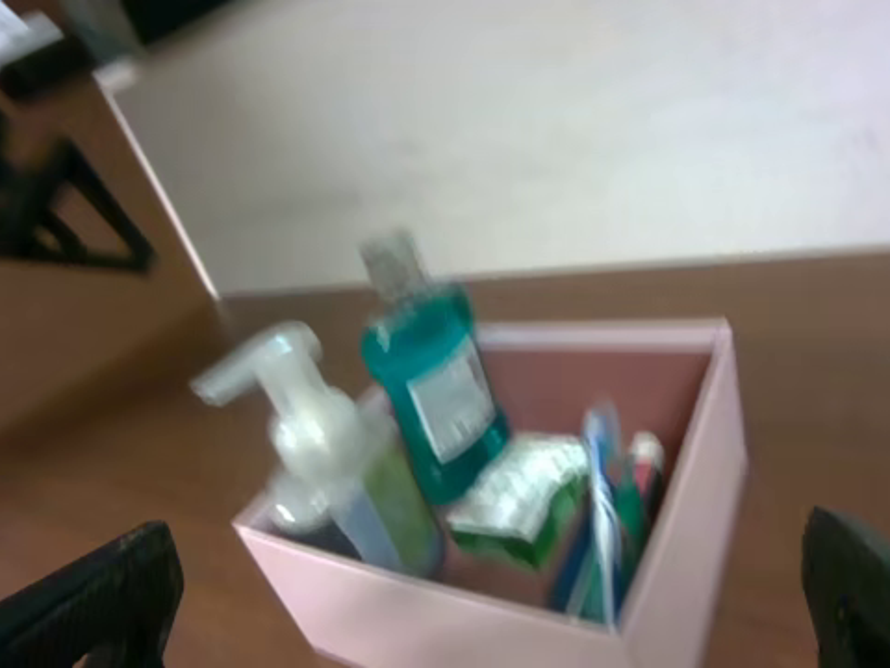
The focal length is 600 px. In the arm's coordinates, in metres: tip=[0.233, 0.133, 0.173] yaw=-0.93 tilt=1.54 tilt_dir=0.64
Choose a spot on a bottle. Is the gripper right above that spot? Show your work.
Bottle: at (421, 355)
Spot straight below the gripper: below the image
Gap right in the image ≈ -0.052 m
Gap up in the image ≈ 0.237 m
Image right, in the arm's axes = (cos(yaw), sin(yaw)) = (cos(-0.93), sin(-0.93)) = (0.598, -0.802)
Image up, in the arm's axes = (-sin(yaw), cos(yaw)) = (0.802, 0.598)
Move = gap right × image right + gap up × image up = -0.052 × (0.598, -0.802) + 0.237 × (0.802, 0.598) = (0.159, 0.183) m
New position = tip + move = (0.233, 0.133) + (0.159, 0.183) = (0.392, 0.316) m
Length of the move = √(0.159² + 0.183²) = 0.242 m
Lined up (within 0.02 m)? 0.242 ≥ 0.02, so no
